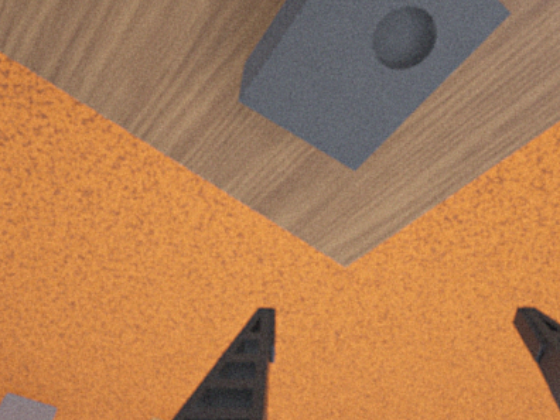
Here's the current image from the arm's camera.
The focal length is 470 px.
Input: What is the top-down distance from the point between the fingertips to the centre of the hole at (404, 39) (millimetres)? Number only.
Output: 33
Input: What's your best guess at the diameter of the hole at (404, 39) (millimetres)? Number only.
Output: 37
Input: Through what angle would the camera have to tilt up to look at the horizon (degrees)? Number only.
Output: 48
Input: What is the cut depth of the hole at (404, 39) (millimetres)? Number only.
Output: 11
